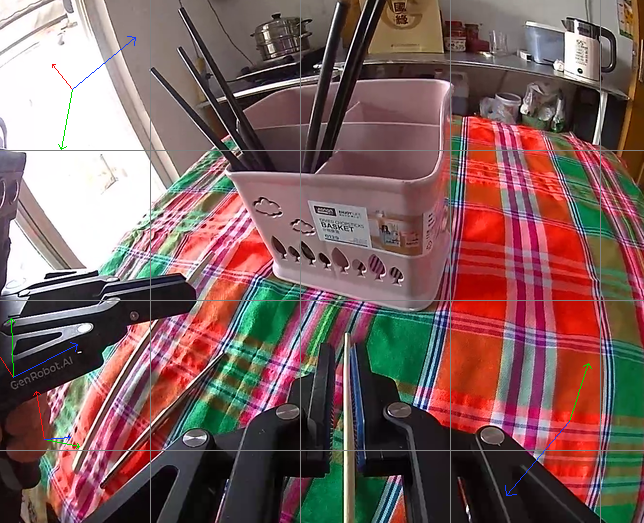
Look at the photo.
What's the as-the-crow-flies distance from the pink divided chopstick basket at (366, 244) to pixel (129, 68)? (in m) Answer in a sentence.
The real-world distance between the pink divided chopstick basket at (366, 244) and pixel (129, 68) is approximately 1.37 m.
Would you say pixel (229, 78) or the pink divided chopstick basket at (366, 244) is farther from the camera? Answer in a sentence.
Checking pixel (229, 78) against the pink divided chopstick basket at (366, 244), the farther from the camera turns out to be pixel (229, 78).
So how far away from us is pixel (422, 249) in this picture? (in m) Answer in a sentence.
Pixel (422, 249) lies at roughly 0.17 m from the camera.
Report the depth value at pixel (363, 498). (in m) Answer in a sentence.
The camera sees pixel (363, 498) at a depth of 0.13 m.
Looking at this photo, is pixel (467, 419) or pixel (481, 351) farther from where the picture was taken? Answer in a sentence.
Comparing pixel (467, 419) with pixel (481, 351), the object at greater depth is pixel (481, 351).
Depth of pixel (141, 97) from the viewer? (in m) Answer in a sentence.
From the lens, pixel (141, 97) is about 0.98 m away.
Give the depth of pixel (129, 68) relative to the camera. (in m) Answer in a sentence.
The estimated depth of pixel (129, 68) from the camera is 0.87 m.
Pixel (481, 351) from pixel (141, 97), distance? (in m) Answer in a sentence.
The distance separating pixel (481, 351) and pixel (141, 97) is roughly 1.45 m.
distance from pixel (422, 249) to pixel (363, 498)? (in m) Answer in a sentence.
Between pixel (422, 249) and pixel (363, 498), the distance is 0.16 m.
